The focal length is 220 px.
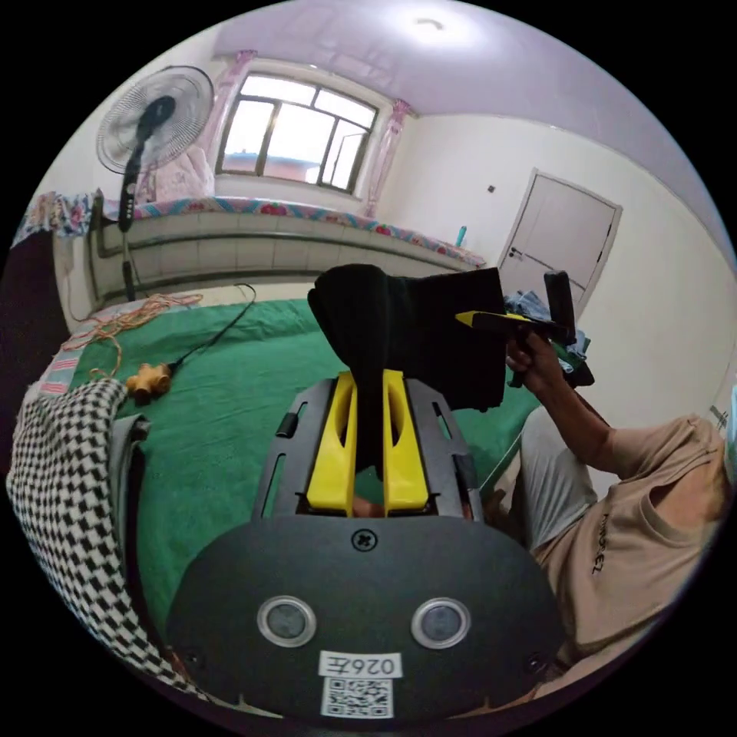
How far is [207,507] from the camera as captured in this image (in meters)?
0.21

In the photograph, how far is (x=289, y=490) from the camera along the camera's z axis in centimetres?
6.3

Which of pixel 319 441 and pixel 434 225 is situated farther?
pixel 434 225

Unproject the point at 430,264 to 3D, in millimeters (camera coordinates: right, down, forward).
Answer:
(577, -1095, 1935)

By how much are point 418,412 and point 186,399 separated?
44.5 centimetres

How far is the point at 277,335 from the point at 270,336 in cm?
2.0

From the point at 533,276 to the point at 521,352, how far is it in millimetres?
2662

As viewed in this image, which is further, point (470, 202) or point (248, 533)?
point (470, 202)

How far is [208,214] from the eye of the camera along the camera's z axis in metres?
0.75

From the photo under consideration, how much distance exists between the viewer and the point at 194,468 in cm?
24.4

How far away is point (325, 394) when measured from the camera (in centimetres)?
10.1

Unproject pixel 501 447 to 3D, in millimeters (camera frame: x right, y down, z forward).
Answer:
(320, 177, 461)

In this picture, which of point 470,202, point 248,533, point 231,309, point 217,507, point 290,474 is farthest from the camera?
point 470,202

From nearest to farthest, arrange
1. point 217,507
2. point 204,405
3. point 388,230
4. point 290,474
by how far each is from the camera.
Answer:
1. point 290,474
2. point 217,507
3. point 204,405
4. point 388,230

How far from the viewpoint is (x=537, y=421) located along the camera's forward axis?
478mm

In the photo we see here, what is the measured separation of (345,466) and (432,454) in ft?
0.10

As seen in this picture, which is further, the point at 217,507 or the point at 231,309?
the point at 231,309

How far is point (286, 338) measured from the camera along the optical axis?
560 mm

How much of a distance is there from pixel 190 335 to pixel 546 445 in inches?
37.18

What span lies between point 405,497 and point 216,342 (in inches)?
23.11

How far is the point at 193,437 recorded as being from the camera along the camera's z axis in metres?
0.28

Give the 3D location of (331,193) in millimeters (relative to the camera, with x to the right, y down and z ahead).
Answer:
(-645, -2885, 2674)

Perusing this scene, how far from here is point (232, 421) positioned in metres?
0.33
